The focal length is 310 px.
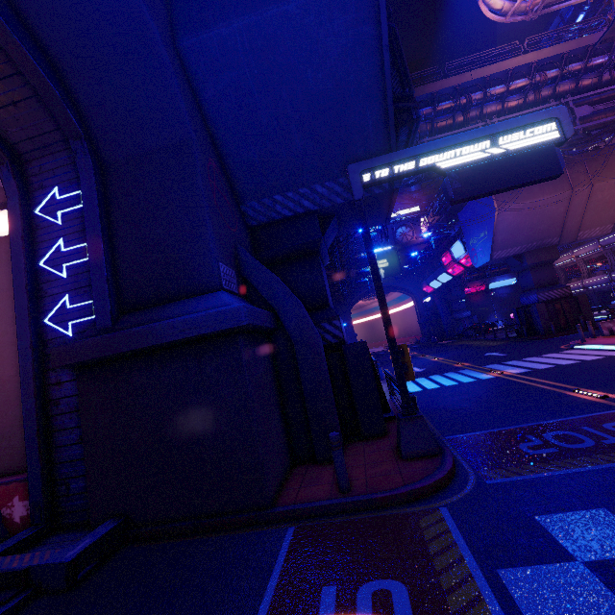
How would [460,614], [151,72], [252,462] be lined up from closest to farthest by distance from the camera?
[460,614], [252,462], [151,72]

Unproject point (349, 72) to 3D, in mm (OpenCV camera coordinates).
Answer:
(1077, -6053, 7922)

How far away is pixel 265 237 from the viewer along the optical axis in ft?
34.1

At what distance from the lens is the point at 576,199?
24734 mm

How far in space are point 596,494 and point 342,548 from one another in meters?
3.89

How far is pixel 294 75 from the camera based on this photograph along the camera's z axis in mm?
7922

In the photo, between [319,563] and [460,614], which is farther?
[319,563]

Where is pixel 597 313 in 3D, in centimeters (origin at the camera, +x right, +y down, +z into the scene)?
(3574, 77, 3794)

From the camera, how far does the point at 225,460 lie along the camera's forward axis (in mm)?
6070

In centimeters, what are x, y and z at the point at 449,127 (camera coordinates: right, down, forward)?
(1072, -1363, 2327)

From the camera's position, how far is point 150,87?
715 centimetres

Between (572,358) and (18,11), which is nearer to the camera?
(18,11)

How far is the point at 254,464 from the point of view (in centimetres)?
598

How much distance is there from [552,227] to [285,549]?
3185 cm

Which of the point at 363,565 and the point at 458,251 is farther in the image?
the point at 458,251

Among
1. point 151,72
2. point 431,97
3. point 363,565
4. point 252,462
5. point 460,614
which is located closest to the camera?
point 460,614

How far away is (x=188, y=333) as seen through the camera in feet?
20.2

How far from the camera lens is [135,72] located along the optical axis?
7012mm

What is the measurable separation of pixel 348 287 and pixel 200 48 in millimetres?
42951

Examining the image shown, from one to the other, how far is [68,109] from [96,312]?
15.6 feet

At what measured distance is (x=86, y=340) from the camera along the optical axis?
6.52 metres

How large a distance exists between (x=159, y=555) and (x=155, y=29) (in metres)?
10.4

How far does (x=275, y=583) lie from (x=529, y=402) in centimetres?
924
